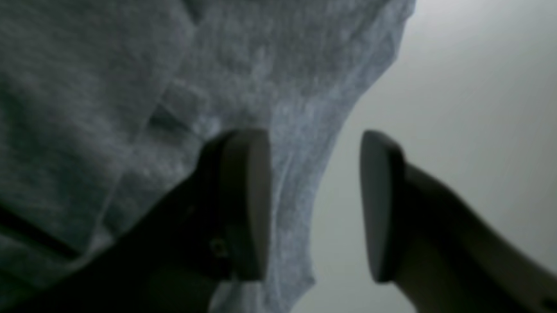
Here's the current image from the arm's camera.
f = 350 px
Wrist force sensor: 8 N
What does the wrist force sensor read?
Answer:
The wrist force sensor reads 8 N.
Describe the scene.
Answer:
A soft, greyish-blue piece of fabric lies crumpled on a plain, pale surface. Two dark gripper fingers reach in from the bottom, one over the cloth and the other over the bare surface.
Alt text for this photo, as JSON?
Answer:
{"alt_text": "Two dark gripper fingers over crumpled grey-blue fabric on a pale surface"}
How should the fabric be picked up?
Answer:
Pinch a raised fold gently between the fingers and lift slowly so it doesn't slip.
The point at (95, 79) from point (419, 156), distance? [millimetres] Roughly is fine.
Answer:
~190 mm
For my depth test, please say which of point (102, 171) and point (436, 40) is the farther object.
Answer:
point (436, 40)
